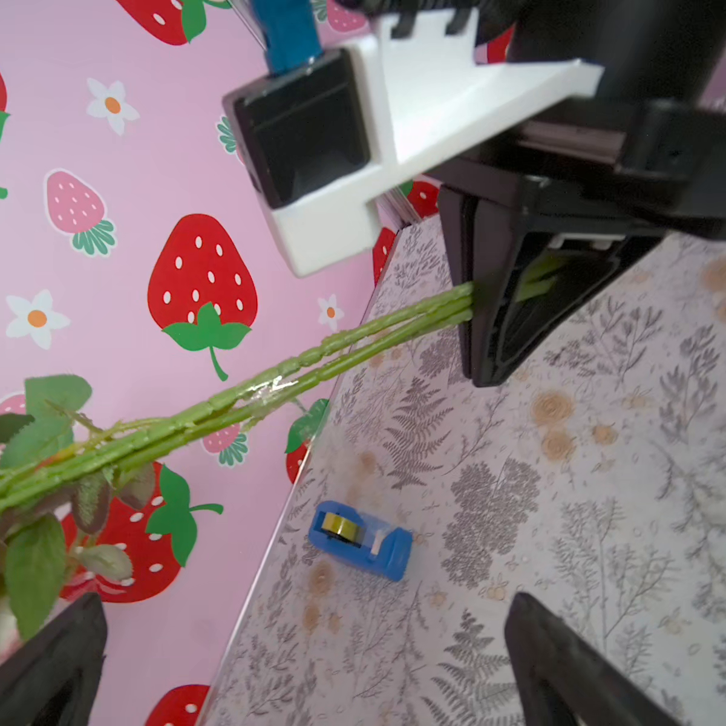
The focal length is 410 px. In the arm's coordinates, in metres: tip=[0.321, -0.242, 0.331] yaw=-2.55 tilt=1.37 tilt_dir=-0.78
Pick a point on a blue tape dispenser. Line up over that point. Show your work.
Blue tape dispenser: at (363, 540)
Going straight down, the gripper lands: below the picture
Gap right in the picture ~ -0.184 m
Gap up in the picture ~ 0.174 m
Picture right, in the arm's axes = (cos(yaw), sin(yaw)) = (cos(-2.55), sin(-2.55)) = (-0.830, -0.558)
Picture up, in the arm's axes = (-sin(yaw), cos(yaw)) = (0.558, -0.830)
Move = gap right * picture right + gap up * picture up = -0.184 * (-0.830, -0.558) + 0.174 * (0.558, -0.830) = (0.250, -0.042) m
Goal = tip + move = (0.321, -0.242) + (0.250, -0.042) = (0.571, -0.284) m
Distance to move = sqrt(0.250**2 + (-0.042)**2) = 0.254 m
Lined up before moving (within 0.02 m)? 0.254 >= 0.02, so no
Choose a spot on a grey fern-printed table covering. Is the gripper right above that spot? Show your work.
Grey fern-printed table covering: at (673, 482)
Going straight down, the gripper lands: below the picture
Gap right in the picture ~ 0.085 m
Gap up in the picture ~ 0.142 m
Picture right, in the arm's axes = (cos(yaw), sin(yaw)) = (cos(-2.55), sin(-2.55)) = (-0.830, -0.558)
Picture up, in the arm's axes = (-sin(yaw), cos(yaw)) = (0.558, -0.830)
Move = gap right * picture right + gap up * picture up = 0.085 * (-0.830, -0.558) + 0.142 * (0.558, -0.830) = (0.009, -0.165) m
Goal = tip + move = (0.321, -0.242) + (0.009, -0.165) = (0.330, -0.407) m
Distance to move = sqrt(0.009**2 + (-0.165)**2) = 0.165 m
Lined up (within 0.02 m)? 0.165 >= 0.02, so no
